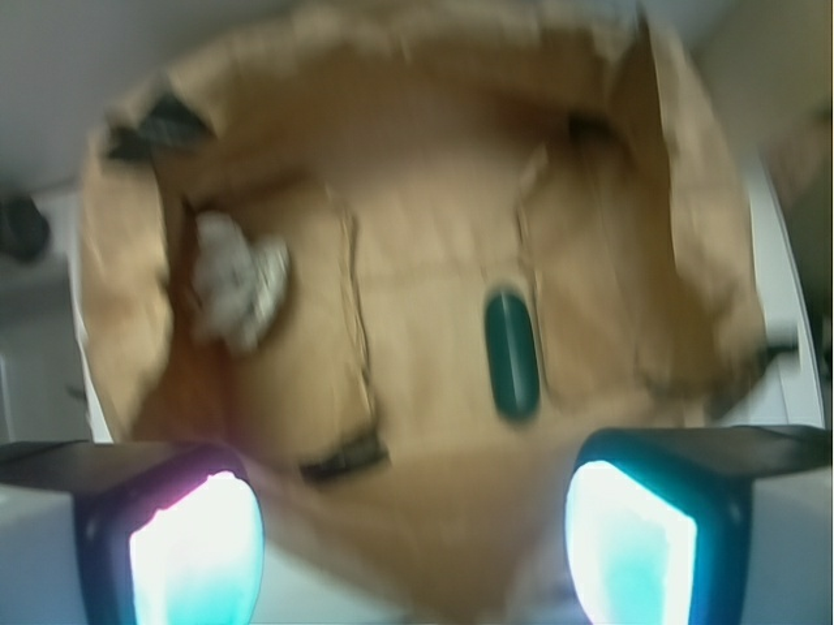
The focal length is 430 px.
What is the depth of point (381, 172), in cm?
25.7
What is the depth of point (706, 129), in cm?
14.9
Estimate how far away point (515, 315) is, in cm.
23.4
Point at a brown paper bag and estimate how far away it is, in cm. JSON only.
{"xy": [438, 152], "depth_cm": 25.7}
